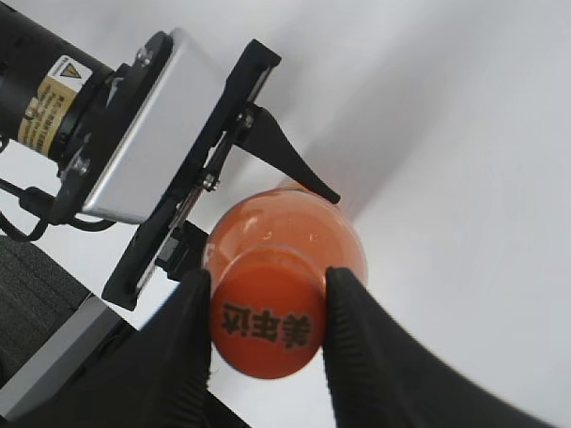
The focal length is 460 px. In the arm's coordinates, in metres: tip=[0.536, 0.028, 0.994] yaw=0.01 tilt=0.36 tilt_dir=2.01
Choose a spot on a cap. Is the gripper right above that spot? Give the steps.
Cap: pixel (268, 324)
Spot straight below the gripper: (270, 304)
Offset right in the image: about 0.001 m
Offset up in the image: about 0.000 m
Image right, in the arm's axes = (cos(yaw), sin(yaw)) = (cos(0.01), sin(0.01)) = (1.000, 0.010)
Image up, in the arm's axes = (-sin(yaw), cos(yaw)) = (-0.010, 1.000)
Move = offset right * image right + offset up * image up = 0.001 * (1.000, 0.010) + 0.000 * (-0.010, 1.000) = (0.001, 0.000) m
New position = tip + move = (0.536, 0.028) + (0.001, 0.000) = (0.537, 0.028) m
Length of the move = sqrt(0.001^2 + 0.000^2) = 0.001 m
Lined up (within 0.02 m)? 0.001 < 0.02, so yes
